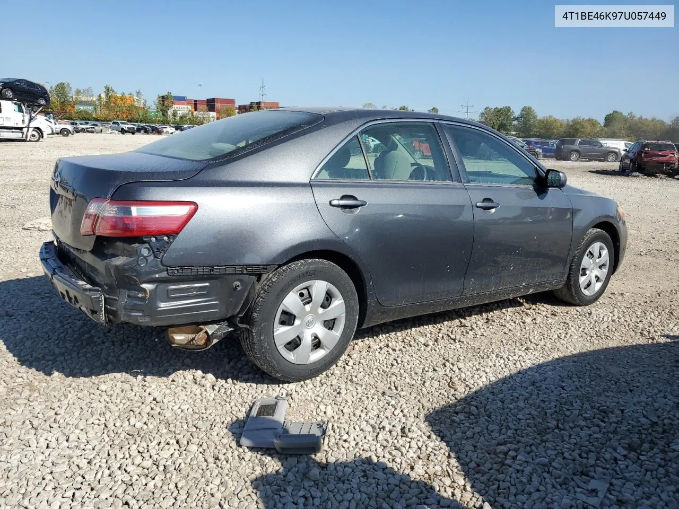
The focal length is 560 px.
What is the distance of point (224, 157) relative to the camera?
3316 millimetres

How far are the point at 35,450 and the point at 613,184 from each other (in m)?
21.3

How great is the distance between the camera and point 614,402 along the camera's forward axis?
3.39 meters

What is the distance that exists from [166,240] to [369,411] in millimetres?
1505

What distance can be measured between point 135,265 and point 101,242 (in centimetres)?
30

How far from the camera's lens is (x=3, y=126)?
2977cm

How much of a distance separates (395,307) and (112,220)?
1945mm

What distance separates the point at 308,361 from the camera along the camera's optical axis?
11.5 ft

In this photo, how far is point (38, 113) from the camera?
3331cm

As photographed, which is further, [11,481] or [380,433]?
[380,433]

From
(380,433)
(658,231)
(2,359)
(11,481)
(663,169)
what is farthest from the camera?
(663,169)

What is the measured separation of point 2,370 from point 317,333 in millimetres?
2041

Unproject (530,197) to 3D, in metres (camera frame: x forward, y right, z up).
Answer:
(4.53, 1.55, 0.46)

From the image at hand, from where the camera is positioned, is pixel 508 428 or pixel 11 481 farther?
pixel 508 428

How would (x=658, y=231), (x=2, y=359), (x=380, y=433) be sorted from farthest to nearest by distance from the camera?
(x=658, y=231) → (x=2, y=359) → (x=380, y=433)

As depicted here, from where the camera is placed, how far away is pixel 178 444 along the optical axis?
2885 millimetres

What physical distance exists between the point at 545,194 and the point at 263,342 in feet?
9.06

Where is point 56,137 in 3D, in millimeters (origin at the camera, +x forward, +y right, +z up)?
(42938, -21745, 9028)

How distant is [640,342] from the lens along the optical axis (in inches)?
175

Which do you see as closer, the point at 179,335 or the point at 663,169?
the point at 179,335

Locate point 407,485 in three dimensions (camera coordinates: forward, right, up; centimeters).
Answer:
(262, 32, -108)

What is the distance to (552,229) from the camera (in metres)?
4.66

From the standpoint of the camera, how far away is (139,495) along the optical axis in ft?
8.14
